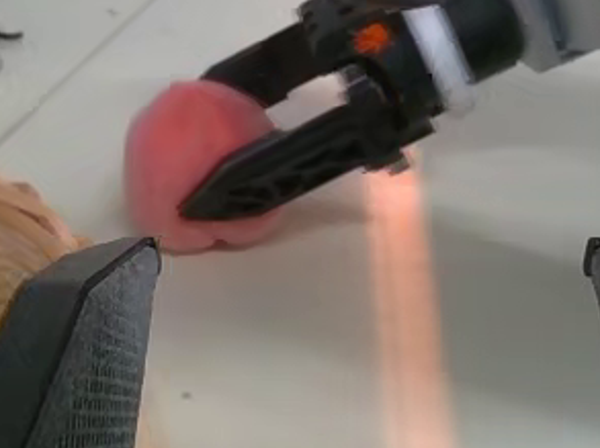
[request] Is the separation between point 203,219 and the camera under 700 mm?
[reply] yep
[request] For the log: distance between point 23,336 and point 519,48 in mm?
[reply] Close to 261 mm.
[request] dist point 545,256 to point 203,68 in mm?
[reply] About 221 mm, straight-line.
[request] how far between point 330,136 and point 211,133
(in mm)
[reply] Close to 48 mm.
[request] What's the camera's distance to point 519,48 in mm?
[reply] Depth: 298 mm.
[request] What is the depth value of point 203,68 in mm?
[reply] Somewhere near 449 mm.
[request] Distance of point 545,256 from camera < 200 mm?
[reply] nope
